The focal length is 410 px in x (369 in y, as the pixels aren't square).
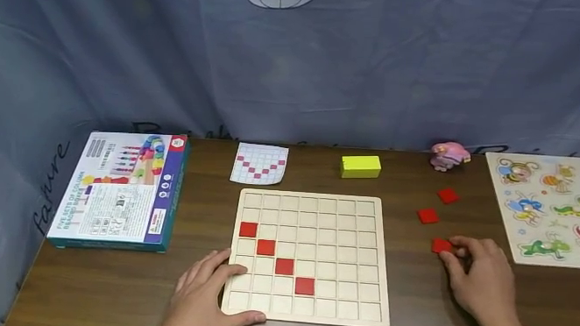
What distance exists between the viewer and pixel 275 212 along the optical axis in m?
0.646

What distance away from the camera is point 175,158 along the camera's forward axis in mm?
671

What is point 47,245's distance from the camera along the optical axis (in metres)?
0.592

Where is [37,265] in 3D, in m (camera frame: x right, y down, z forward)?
(-0.370, 0.166, 0.570)

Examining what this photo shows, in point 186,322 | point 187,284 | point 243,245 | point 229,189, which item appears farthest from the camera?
point 229,189

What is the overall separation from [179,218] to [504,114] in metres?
0.530

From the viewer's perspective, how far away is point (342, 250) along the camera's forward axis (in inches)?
23.79

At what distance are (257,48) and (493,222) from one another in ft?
1.494

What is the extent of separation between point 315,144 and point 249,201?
17.4 centimetres

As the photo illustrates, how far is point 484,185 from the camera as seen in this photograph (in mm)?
695

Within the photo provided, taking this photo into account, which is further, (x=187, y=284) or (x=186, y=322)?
(x=187, y=284)

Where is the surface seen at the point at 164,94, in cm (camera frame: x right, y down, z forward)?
(-20.2, -12.2, 65.7)

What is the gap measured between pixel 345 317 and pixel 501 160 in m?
0.414

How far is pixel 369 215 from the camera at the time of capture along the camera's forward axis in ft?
2.121

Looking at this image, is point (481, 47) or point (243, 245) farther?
point (243, 245)

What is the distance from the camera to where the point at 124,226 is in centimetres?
58.0

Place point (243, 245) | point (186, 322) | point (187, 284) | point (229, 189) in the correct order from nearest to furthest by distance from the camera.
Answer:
1. point (186, 322)
2. point (187, 284)
3. point (243, 245)
4. point (229, 189)

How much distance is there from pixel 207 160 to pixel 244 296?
0.907 ft

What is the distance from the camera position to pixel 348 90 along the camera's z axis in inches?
24.28

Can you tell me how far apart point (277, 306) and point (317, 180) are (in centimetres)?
24.0

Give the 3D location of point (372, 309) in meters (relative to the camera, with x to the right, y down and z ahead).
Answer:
(0.111, 0.219, 0.548)

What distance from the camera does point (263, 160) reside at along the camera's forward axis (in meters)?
0.713
